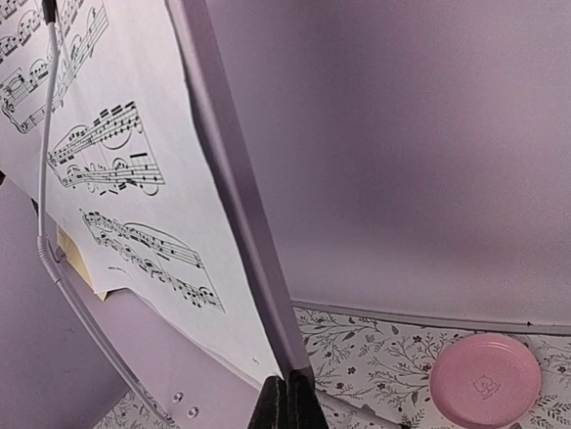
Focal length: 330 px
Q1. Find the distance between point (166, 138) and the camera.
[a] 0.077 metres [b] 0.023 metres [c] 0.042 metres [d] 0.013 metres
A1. [a]

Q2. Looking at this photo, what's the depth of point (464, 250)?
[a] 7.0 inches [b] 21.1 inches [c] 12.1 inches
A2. [b]

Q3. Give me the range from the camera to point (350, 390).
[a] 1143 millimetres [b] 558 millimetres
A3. [b]

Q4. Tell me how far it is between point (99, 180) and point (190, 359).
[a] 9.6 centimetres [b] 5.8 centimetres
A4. [a]

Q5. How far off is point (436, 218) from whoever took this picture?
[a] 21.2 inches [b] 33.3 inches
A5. [a]

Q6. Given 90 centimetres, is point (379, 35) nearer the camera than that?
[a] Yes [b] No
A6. [a]

